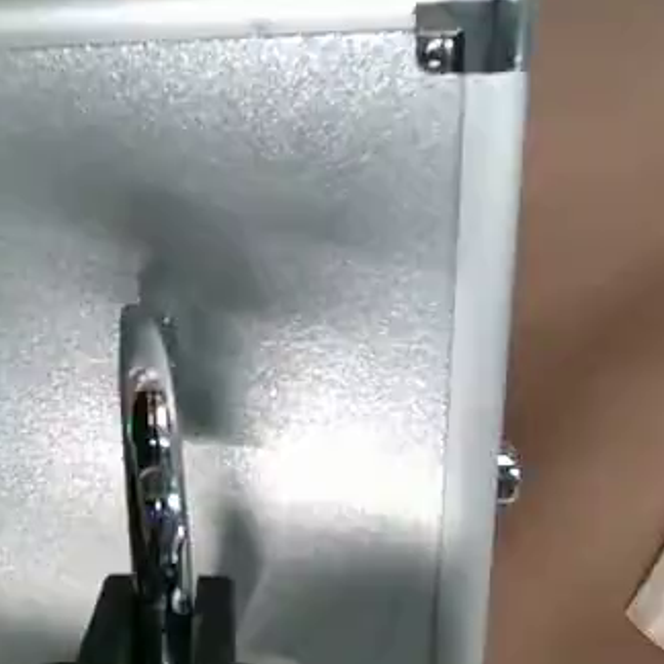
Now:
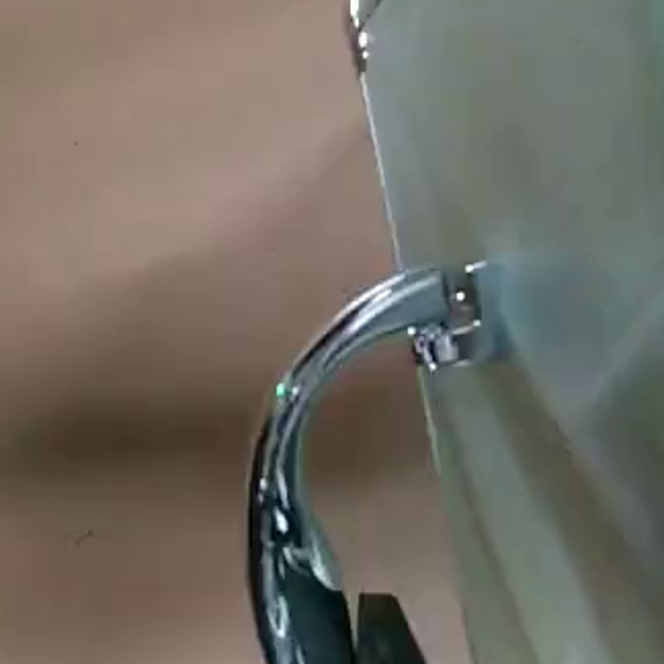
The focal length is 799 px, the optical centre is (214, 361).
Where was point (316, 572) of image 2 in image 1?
moved
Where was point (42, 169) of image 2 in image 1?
out of view
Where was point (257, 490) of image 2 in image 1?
moved
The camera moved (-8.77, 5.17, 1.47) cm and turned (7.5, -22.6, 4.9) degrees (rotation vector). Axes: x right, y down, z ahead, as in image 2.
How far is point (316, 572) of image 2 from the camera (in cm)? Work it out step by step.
Match in image 1: it moved, so can't triangulate
Estimated depth ≈ 15.4 cm
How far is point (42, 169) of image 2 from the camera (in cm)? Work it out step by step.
Match in image 1: out of view, so can't triangulate
Estimated depth ≈ 36.0 cm
